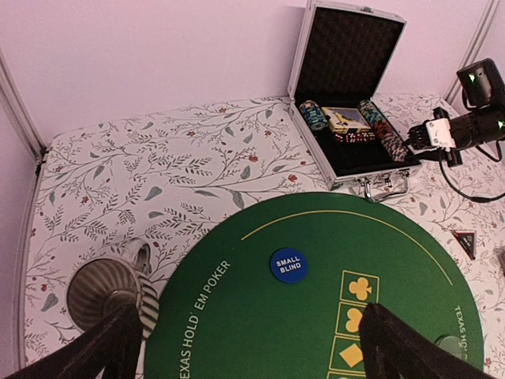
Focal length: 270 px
In an image editor, if I drag the gripper horizontally until it overlaps the cup, which direction, left or right, do I drag?
A) right B) left
B
Which way should the cup slide to get closer to the centre of the photo, right or left?
A) right B) left
A
